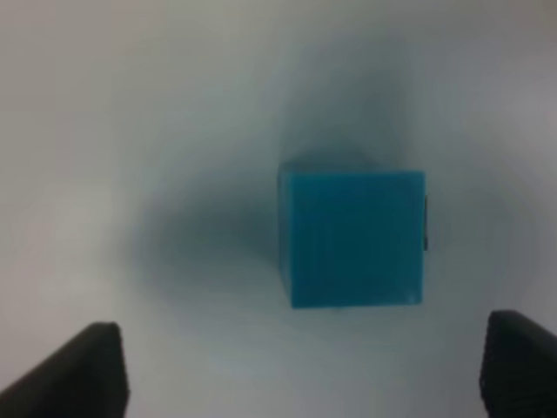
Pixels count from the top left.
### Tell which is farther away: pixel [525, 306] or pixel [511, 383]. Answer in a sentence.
Pixel [525, 306] is more distant.

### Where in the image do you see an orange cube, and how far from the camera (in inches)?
I can't tell, because I don't see any orange cube.

